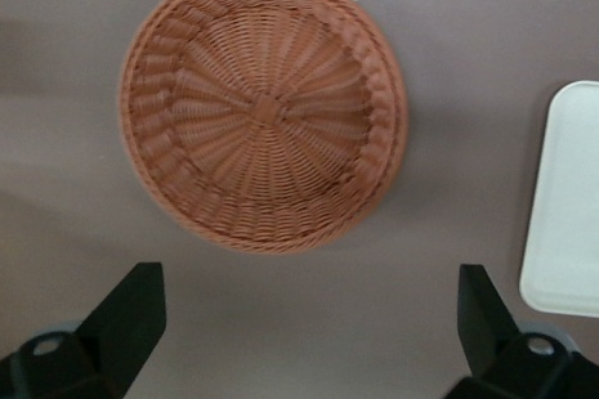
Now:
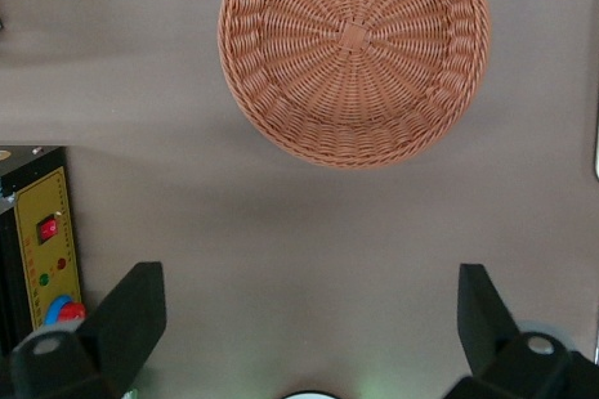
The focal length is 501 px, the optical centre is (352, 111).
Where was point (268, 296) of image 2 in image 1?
[158, 365]
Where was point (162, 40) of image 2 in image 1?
[73, 85]
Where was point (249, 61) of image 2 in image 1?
[152, 122]
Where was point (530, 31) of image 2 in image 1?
[461, 127]
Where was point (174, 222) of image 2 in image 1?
[68, 273]
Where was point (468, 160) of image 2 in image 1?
[382, 254]
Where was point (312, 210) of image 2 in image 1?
[211, 282]
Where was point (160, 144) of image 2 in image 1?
[61, 192]
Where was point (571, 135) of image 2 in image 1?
[496, 243]
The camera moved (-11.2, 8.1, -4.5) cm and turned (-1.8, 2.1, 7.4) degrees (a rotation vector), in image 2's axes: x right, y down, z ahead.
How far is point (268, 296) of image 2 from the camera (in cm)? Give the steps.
In image 1: (158, 365)
Lens distortion: small
Without the rotation = (158, 365) rotated by (1.8, -2.1, -7.4) degrees = (173, 373)
Parallax in x = 173 − 268 = -95 px
Pixels from centre = 173 − 352 = -179 px
Depth = (focal length × move right − pixels from centre × move ahead) / parallax = (501 × (-11.2) − (-179) × (-4.5)) / (-95) = (-5611.2 − 805.5) / (-95) = -6416.7 / (-95) = 67.5 cm
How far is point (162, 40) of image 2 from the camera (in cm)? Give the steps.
In image 1: (73, 85)
Lens distortion: small
Without the rotation = (73, 85) rotated by (1.8, -2.1, -7.4) degrees = (46, 107)
Parallax in x = 46 − 162 = -116 px
Pixels from centre = 46 − 352 = -306 px
Depth = (focal length × move right − pixels from centre × move ahead) / parallax = (501 × (-11.2) − (-306) × (-4.5)) / (-116) = (-5611.2 − 1377) / (-116) = -6988.2 / (-116) = 60.2 cm
